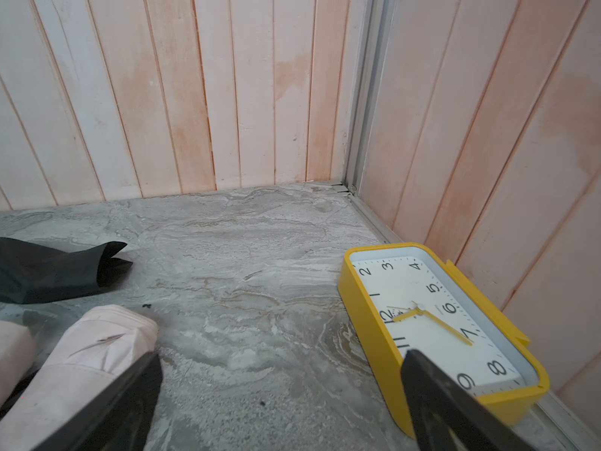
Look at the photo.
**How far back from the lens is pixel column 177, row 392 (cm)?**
19.0 centimeters

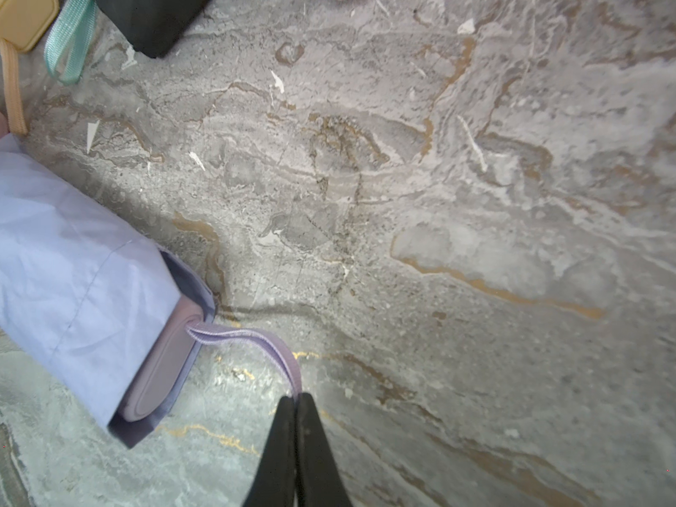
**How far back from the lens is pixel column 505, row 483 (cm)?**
10.8 centimeters

